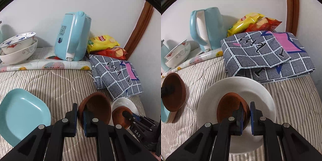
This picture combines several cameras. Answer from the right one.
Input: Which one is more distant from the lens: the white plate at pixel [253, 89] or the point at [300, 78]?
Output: The point at [300, 78]
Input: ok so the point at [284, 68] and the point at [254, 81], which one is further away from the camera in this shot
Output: The point at [284, 68]
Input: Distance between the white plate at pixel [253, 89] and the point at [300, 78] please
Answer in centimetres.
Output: 16.0 cm
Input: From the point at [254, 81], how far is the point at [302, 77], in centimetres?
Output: 16.7 cm
